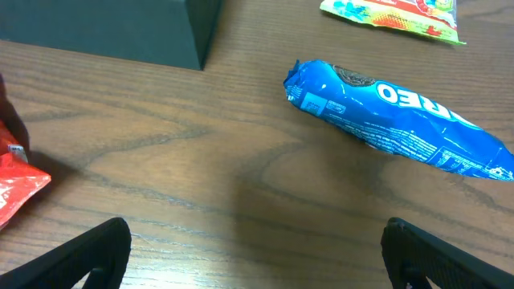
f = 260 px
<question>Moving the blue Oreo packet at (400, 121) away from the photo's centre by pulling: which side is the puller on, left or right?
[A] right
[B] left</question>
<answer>A</answer>
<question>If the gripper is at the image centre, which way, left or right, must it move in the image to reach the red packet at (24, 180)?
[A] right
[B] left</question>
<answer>B</answer>
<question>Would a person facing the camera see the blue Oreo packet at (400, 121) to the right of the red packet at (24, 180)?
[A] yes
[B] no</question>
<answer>B</answer>
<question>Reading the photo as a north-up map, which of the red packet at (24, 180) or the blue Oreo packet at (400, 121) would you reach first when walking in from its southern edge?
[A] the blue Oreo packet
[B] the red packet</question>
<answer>B</answer>
